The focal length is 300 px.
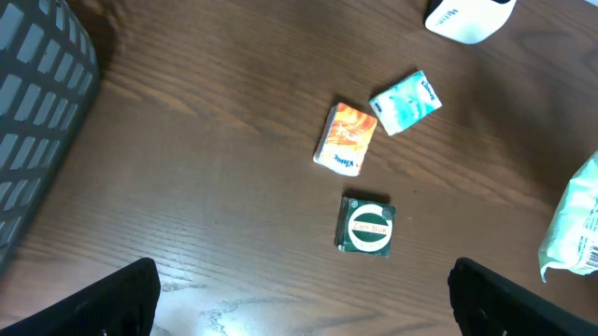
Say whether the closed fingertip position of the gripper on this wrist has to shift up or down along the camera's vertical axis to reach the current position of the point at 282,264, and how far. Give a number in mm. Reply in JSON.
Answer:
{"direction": "down", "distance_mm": 80}

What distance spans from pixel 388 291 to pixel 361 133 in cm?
20.6

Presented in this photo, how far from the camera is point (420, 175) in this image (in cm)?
40.2

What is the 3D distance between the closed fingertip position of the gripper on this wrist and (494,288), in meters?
0.053

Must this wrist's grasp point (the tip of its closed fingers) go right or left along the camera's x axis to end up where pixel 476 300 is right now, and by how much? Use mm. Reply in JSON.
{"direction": "right", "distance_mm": 47}

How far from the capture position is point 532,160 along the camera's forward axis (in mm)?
444

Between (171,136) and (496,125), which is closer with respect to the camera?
(171,136)

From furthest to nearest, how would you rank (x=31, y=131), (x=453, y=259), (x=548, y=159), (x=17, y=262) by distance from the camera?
(x=548, y=159) → (x=453, y=259) → (x=17, y=262) → (x=31, y=131)

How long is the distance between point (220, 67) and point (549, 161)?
0.489m

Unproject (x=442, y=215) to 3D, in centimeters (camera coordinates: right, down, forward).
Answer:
(19.0, 6.2, 40.8)

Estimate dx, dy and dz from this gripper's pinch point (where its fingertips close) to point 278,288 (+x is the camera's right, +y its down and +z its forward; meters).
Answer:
(-0.026, 0.108, 0.261)

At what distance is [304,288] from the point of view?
363 millimetres

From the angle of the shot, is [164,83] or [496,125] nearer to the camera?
[164,83]

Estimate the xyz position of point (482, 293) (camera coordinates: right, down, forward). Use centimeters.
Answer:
(4.6, 3.2, 7.6)

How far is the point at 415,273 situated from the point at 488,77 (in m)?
0.295

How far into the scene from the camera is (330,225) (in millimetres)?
373

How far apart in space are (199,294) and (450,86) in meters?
0.416

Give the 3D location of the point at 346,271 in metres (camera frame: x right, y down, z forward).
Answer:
(0.055, 0.127, 0.376)

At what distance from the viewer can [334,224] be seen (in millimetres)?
374

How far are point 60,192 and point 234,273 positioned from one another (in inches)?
7.89

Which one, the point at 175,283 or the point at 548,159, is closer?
the point at 175,283

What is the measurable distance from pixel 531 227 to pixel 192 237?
47.0 centimetres

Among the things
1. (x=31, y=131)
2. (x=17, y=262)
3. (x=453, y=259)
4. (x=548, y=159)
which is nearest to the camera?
(x=31, y=131)

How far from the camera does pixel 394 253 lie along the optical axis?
0.391 metres

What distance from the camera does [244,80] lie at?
35.4 cm

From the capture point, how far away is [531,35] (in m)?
0.452

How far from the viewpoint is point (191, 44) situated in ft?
1.122
